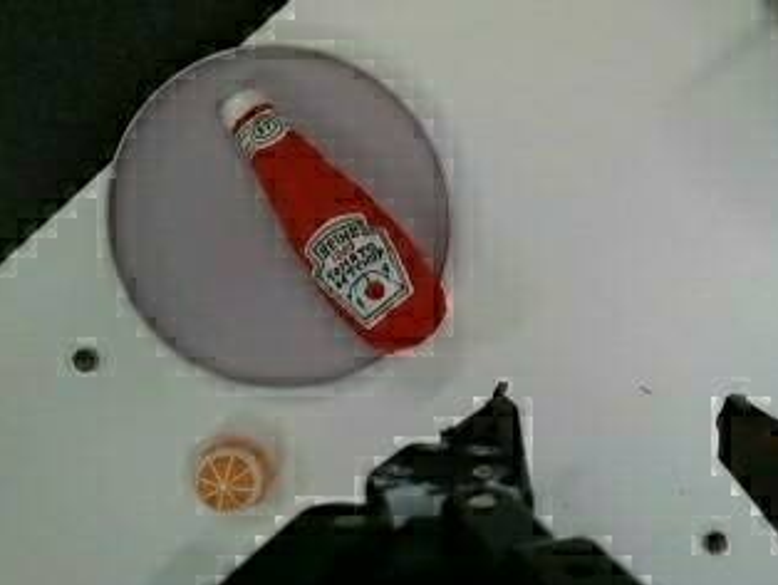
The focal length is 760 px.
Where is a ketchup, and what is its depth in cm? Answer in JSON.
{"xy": [333, 224], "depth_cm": 50.8}
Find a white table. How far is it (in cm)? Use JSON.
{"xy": [633, 187], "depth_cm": 56.7}
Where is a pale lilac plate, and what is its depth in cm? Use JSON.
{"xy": [184, 249], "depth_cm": 54.5}
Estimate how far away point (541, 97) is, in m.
0.561
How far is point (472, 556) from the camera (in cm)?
9.7
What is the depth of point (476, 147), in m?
0.565
